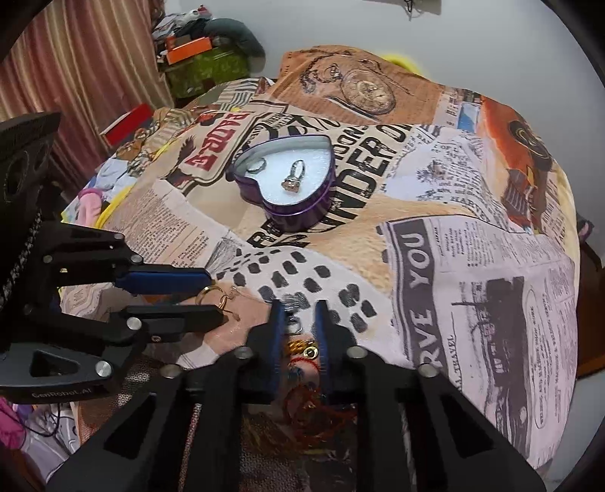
I'd like the distance from the camera to the surface at (371, 295). Report lengths in inches.
Answer:
roughly 5.1 in
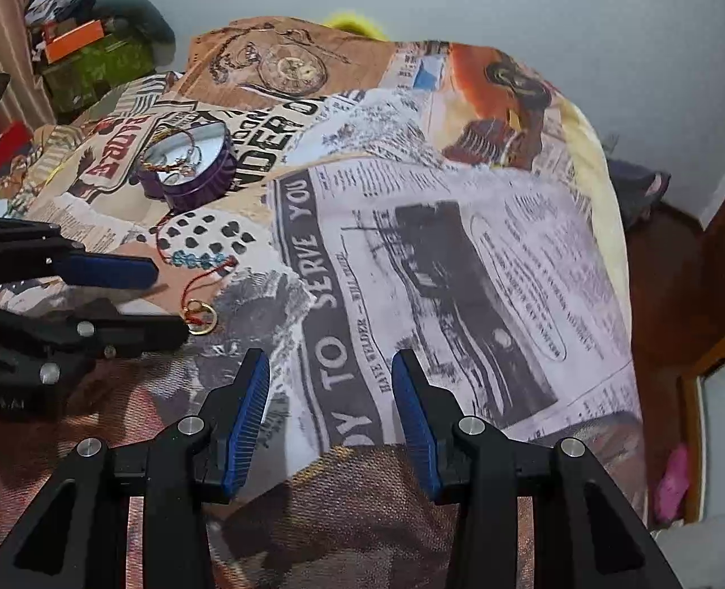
I'd like the distance from the camera to the surface at (387, 193). Report lengths in inches.
Answer:
roughly 10.0 in
